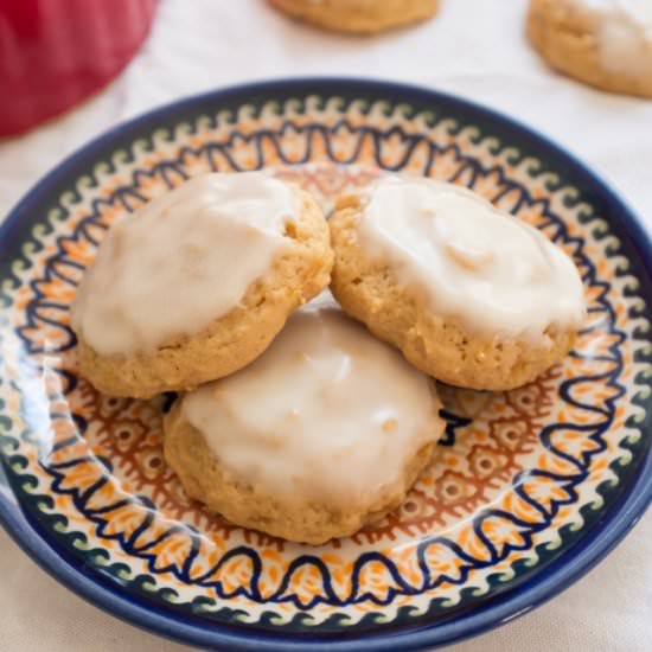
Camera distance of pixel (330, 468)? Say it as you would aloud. thirty-one centimetres
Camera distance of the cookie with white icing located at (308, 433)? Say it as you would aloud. thirty-two centimetres
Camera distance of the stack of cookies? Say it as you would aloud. thirty-three centimetres
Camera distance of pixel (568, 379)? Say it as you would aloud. thirty-five centimetres
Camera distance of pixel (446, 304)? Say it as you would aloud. thirty-two centimetres
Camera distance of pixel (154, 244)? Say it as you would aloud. thirty-three centimetres
